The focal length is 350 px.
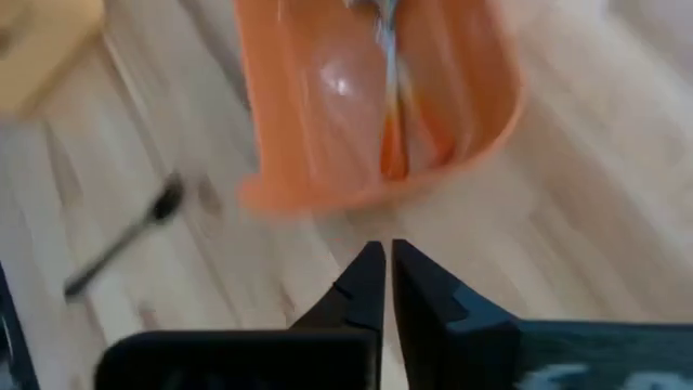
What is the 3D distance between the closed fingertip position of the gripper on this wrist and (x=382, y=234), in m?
0.128

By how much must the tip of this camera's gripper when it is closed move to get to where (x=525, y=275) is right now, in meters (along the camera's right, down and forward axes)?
(0.091, 0.028, 0.096)

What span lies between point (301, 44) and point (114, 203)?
0.736 feet

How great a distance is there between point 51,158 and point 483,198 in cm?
41.6

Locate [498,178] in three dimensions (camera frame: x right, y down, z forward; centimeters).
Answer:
(9.0, -1.1, 21.6)

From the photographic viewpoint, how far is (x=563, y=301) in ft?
0.649

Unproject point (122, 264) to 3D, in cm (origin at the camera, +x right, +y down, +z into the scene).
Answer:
(-20.4, 6.1, 31.0)

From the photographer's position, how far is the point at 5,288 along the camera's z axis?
358 millimetres

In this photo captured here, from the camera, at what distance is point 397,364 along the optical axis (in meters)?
0.225

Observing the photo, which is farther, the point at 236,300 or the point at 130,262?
the point at 130,262

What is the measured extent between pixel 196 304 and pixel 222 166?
0.113m

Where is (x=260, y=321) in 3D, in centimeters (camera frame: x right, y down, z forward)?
(-6.8, 9.3, 26.0)

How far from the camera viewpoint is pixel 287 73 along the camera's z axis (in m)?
0.266

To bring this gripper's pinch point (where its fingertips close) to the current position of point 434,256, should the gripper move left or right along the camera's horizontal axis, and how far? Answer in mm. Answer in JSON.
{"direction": "right", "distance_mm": 41}

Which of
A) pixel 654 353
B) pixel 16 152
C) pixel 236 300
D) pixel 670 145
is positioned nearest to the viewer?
pixel 654 353

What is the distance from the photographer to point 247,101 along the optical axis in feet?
0.930

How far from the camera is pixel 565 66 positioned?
0.210 metres

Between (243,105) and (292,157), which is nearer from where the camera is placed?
(292,157)

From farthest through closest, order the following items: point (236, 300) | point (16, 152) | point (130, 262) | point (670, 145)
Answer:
point (16, 152)
point (130, 262)
point (236, 300)
point (670, 145)

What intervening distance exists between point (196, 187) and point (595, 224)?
284 mm

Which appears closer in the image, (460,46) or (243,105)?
(460,46)

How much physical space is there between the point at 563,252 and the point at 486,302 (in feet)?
0.540

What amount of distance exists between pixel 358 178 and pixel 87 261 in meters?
0.275

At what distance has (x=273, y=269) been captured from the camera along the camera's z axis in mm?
260

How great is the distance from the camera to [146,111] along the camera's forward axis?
319 millimetres

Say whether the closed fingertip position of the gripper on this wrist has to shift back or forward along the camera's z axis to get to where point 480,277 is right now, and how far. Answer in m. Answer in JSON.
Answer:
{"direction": "forward", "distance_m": 0.104}

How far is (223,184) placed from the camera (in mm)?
283
